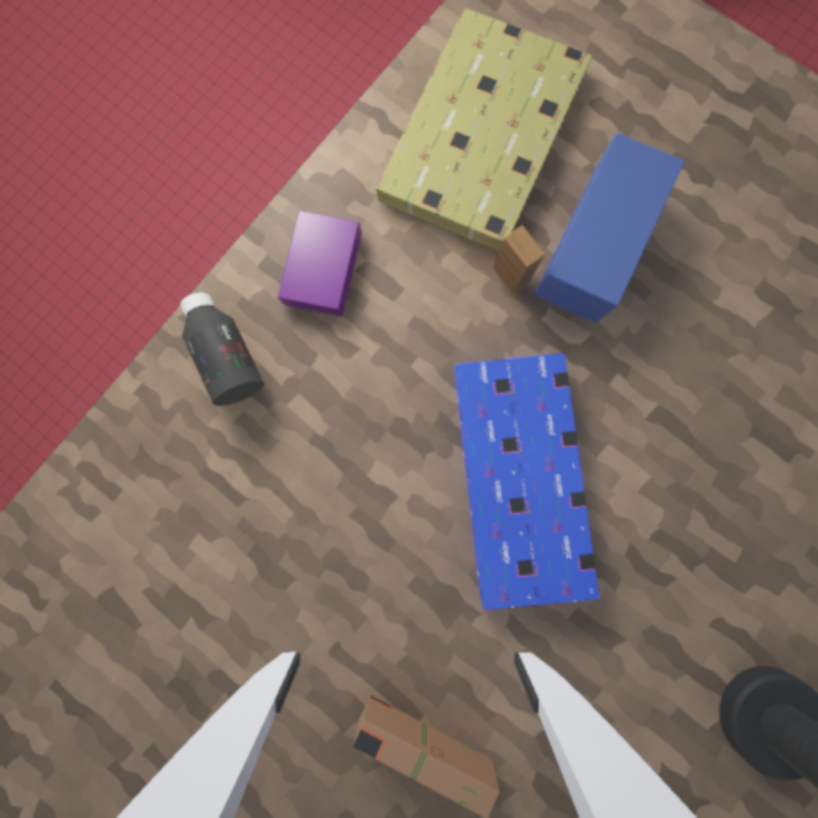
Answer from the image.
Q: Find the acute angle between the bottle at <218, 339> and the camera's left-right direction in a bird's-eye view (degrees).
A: 63
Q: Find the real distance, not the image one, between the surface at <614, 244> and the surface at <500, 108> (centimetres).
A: 19.5
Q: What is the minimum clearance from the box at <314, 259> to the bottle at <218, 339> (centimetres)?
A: 5.0
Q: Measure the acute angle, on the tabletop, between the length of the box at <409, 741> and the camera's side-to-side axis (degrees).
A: 25
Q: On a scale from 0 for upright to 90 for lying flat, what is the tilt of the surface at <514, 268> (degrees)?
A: 0
